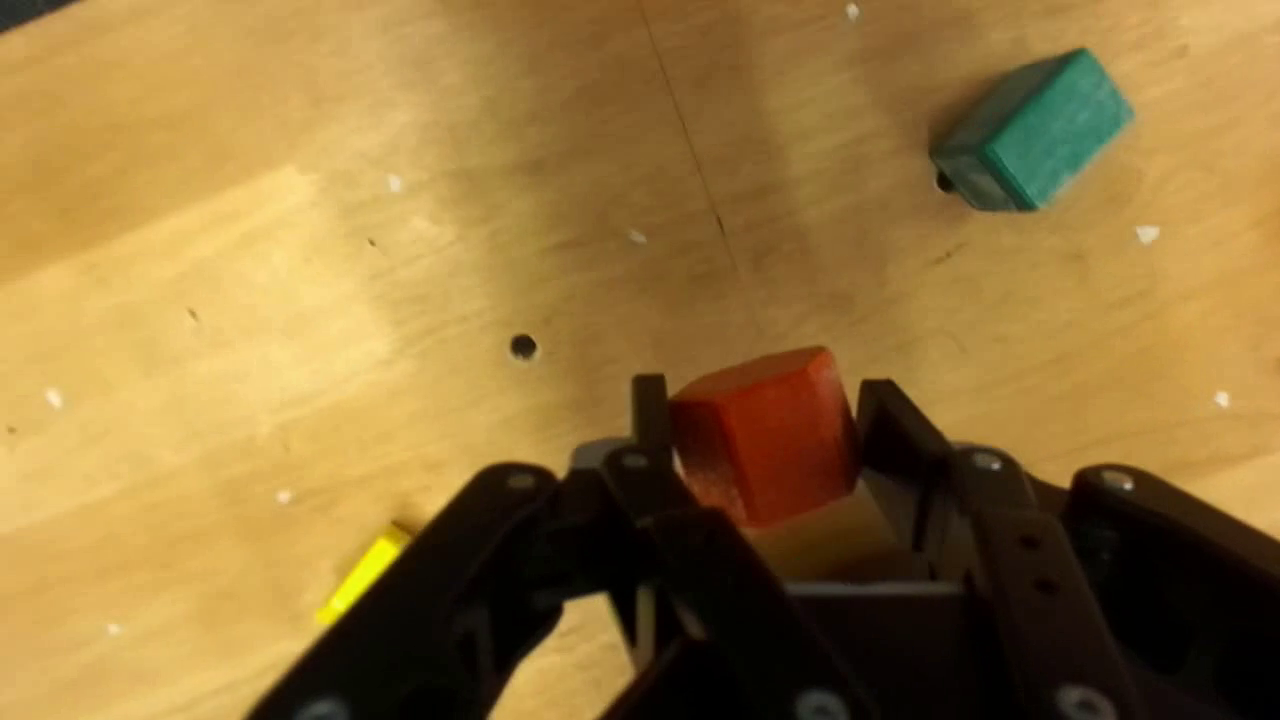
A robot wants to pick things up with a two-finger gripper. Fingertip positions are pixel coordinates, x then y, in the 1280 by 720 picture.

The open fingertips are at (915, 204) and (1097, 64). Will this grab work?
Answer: Yes

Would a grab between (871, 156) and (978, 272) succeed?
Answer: No

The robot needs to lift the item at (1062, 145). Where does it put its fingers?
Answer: [[939, 75], [1071, 207]]

